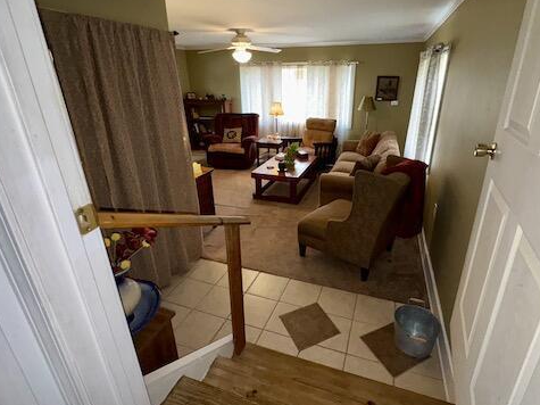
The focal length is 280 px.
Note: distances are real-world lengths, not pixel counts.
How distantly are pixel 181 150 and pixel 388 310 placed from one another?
207 cm

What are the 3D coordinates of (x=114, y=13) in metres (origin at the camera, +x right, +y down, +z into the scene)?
(-0.99, -1.23, 1.85)

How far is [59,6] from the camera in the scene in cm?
159

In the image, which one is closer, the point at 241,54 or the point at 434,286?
the point at 434,286

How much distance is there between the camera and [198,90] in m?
6.85

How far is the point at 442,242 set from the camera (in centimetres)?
207

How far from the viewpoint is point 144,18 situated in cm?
204

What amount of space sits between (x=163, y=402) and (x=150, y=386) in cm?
10

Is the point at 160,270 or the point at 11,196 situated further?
the point at 160,270

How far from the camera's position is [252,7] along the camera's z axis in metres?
2.66

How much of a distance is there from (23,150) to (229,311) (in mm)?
1962

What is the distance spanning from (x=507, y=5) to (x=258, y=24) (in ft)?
9.52

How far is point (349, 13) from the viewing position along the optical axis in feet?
9.09

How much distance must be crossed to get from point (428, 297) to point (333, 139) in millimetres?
3753

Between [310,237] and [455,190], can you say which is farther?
[310,237]

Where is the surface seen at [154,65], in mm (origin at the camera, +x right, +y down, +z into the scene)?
(-814, -990, 2044)

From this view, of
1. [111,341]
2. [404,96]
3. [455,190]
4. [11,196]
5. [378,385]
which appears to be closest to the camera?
[11,196]

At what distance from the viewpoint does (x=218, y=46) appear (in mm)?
5908

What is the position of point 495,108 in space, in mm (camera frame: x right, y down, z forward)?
(1144, -477, 1292)

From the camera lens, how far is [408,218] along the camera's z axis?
2507 millimetres

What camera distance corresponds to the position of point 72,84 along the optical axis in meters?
1.66

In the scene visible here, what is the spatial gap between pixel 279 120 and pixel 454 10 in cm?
412

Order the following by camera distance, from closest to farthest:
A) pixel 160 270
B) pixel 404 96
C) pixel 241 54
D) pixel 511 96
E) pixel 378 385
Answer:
pixel 511 96
pixel 378 385
pixel 160 270
pixel 241 54
pixel 404 96
